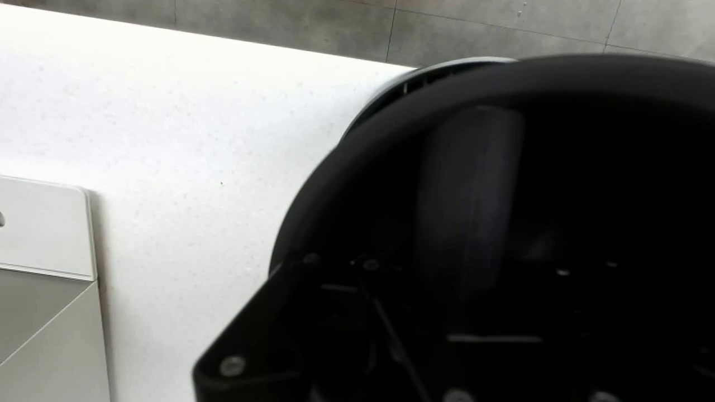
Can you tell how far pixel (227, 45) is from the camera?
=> Looks like 34.8 centimeters.
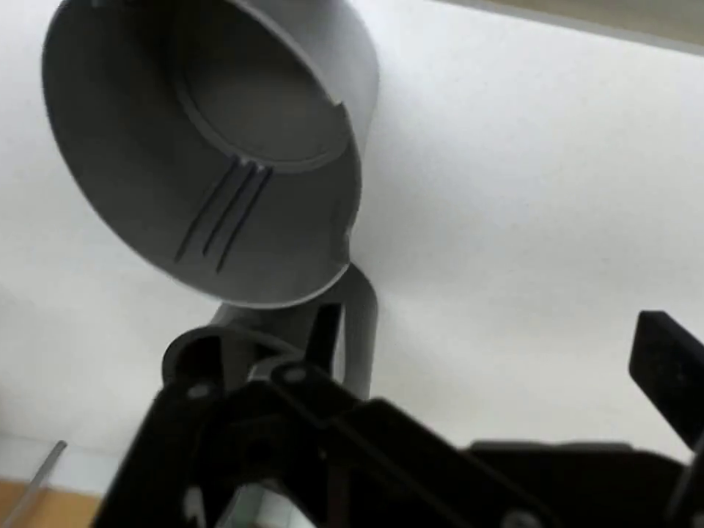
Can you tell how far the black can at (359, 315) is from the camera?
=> Looks like 43.7 centimeters.
